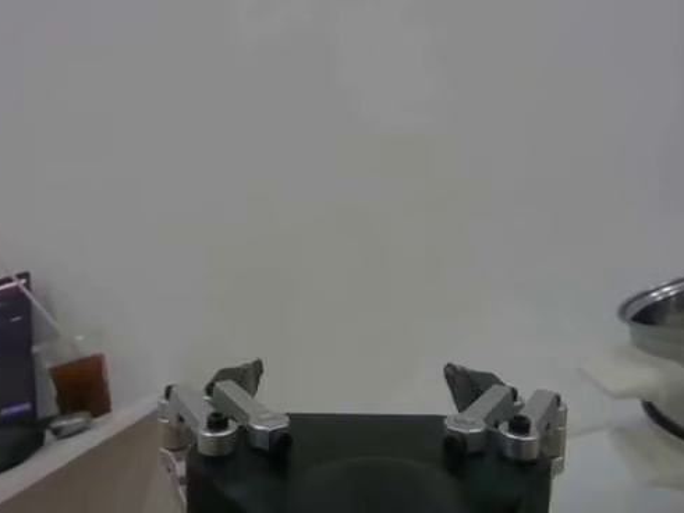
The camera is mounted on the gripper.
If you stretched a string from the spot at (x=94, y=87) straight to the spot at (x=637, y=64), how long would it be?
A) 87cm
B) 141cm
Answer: A
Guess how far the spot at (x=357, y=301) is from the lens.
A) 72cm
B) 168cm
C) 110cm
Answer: A
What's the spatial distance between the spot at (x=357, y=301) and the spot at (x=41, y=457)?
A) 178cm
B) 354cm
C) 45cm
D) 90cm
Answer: C
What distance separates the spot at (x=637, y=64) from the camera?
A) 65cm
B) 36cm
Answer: A
